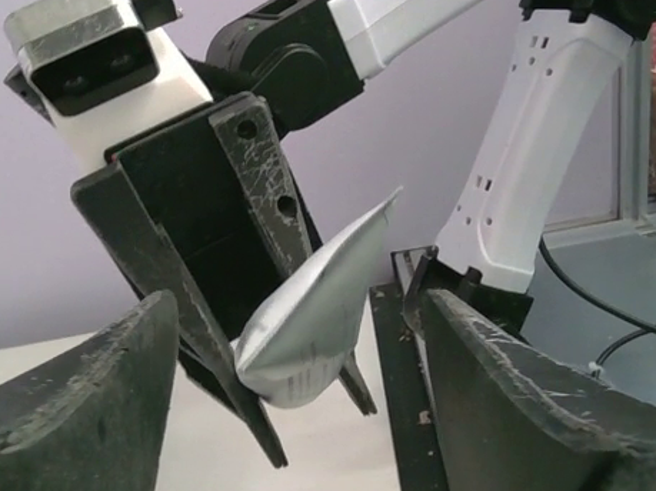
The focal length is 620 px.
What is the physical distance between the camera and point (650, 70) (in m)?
0.706

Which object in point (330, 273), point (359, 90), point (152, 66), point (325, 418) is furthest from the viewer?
point (325, 418)

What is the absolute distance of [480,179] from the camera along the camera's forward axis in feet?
1.488

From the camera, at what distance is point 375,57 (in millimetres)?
333

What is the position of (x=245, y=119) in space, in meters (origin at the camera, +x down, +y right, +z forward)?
(-0.048, -0.032, 0.230)

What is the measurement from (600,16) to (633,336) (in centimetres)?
32.0

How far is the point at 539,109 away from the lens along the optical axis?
415 millimetres

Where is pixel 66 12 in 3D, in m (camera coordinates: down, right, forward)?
(-0.078, -0.087, 0.199)

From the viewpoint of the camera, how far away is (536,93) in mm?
418

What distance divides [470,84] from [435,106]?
0.047 meters

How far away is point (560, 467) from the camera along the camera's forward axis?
6.6 centimetres

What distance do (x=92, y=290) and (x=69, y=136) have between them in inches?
25.10

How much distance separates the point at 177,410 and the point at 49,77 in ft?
1.578

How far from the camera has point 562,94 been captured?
41.0 cm

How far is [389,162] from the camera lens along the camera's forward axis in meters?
0.757

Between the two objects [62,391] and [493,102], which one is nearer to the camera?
[62,391]

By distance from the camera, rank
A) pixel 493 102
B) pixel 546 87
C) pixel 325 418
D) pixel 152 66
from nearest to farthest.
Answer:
1. pixel 152 66
2. pixel 546 87
3. pixel 325 418
4. pixel 493 102

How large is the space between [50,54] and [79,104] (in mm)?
28

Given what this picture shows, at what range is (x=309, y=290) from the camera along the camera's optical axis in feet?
0.423

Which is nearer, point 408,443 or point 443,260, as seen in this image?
point 443,260

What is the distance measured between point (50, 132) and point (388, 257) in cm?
44.9

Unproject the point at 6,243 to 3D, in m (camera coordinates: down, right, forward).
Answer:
(-0.003, -0.420, 0.784)

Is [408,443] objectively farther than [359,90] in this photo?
Yes
